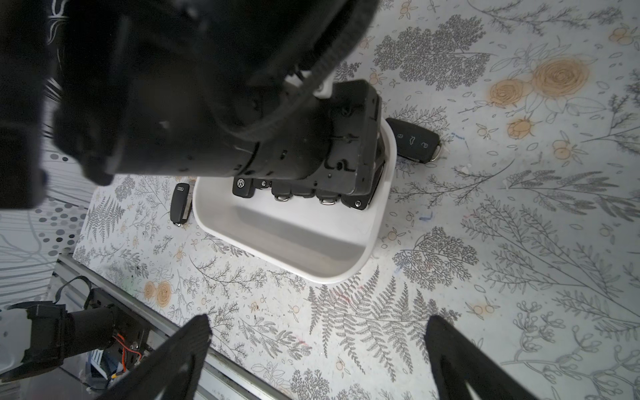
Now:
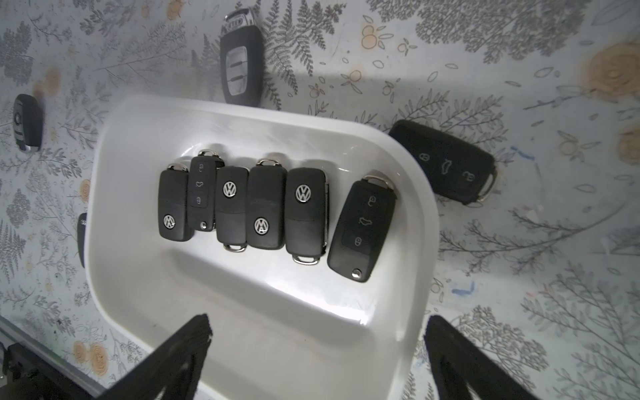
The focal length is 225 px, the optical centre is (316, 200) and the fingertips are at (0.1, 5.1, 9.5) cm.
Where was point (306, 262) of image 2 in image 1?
[328, 203]
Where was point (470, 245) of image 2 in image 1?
[430, 189]
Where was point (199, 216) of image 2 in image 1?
[261, 177]
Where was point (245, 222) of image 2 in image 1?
[292, 178]
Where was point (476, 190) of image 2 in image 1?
[429, 154]
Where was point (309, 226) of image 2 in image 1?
[331, 174]
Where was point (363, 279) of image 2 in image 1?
[362, 208]
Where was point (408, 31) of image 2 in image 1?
[395, 75]
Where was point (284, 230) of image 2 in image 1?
[316, 181]
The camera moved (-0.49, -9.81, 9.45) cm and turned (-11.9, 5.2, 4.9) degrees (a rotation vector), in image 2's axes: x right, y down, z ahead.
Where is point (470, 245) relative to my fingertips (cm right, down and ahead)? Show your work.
Match in image 1: (430, 189)
Lens distortion: small
With the camera's turn undone = (430, 189) rotated by (11.9, -5.2, -4.9) degrees = (406, 133)
Parallax in y = 133 − 245 = -112 px
Pixels from centre = 133 − 200 = -67 px
Depth = (focal length × move down − pixels from centre × move ahead) / parallax = (225 × (-9.81) − (-67) × 9.45) / (-112) = (-2207.25 − (-633.15)) / (-112) = -1574.1 / (-112) = 14.1 cm
Right of the camera ≈ 9.7 cm
Down from the camera ≈ 2.6 cm
Offset = (right, down, depth) − fingertips = (9.7, 2.6, 14.1) − (0.1, 5.1, 9.5) = (9.6, -2.5, 4.6) cm
Would the fingertips close on that exact spot? no
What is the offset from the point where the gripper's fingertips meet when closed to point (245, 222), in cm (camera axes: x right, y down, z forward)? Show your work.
Match in image 1: (292, 178)
Lens distortion: small
With the camera's turn undone = (292, 178) rotated by (11.9, -5.2, -4.9) degrees = (266, 132)
Parallax in y = 132 − 222 = -90 px
Pixels from centre = 132 − 200 = -68 px
Depth = (focal length × move down − pixels from centre × move ahead) / parallax = (225 × (-9.81) − (-68) × 9.45) / (-90) = (-2207.25 − (-642.6)) / (-90) = -1564.65 / (-90) = 17.4 cm
Right of the camera = (x − centre x) × depth / focal length = (245 − 316) × 17.4 / 225 = -5.5 cm
Down from the camera = (y − centre y) × depth / focal length = (222 − 200) × 17.4 / 225 = 1.7 cm
Offset = (right, down, depth) − fingertips = (-5.5, 1.7, 17.4) − (0.1, 5.1, 9.5) = (-5.6, -3.4, 7.9) cm
Would the fingertips close on that exact spot? no
